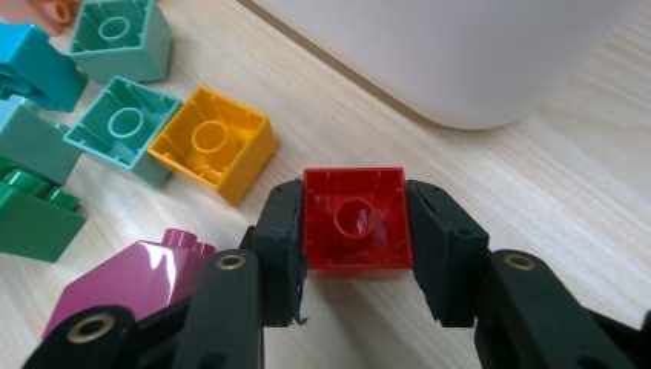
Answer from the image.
range to the cyan block at <36, 65> ... 134 mm
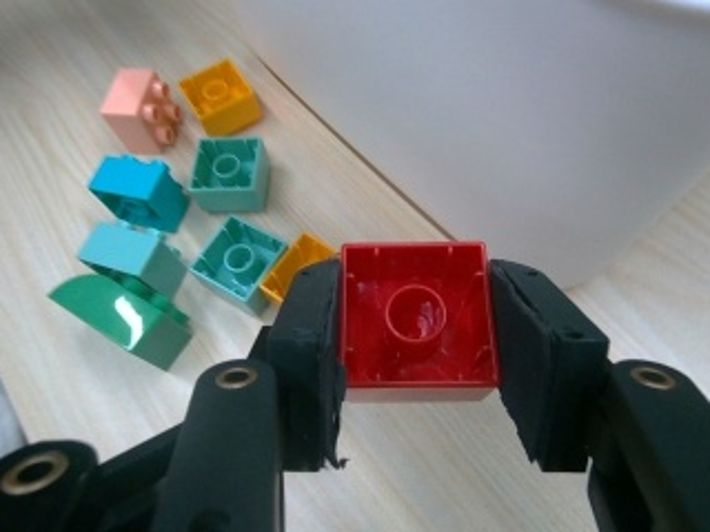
range to the white bin at <522, 100> ... 126 mm
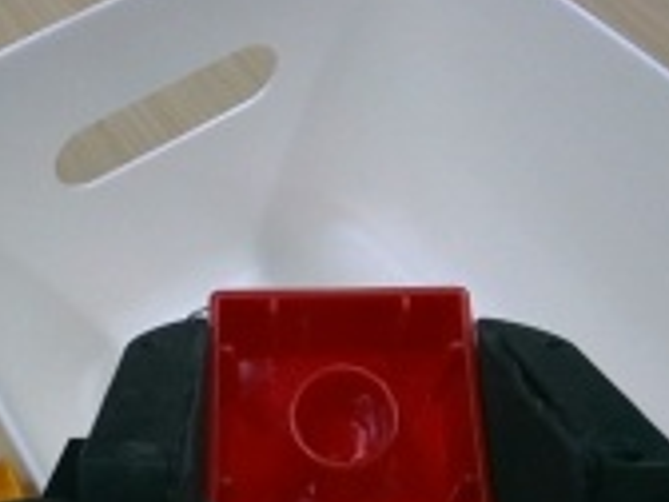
range to the red block at <340, 424> ... 99 mm
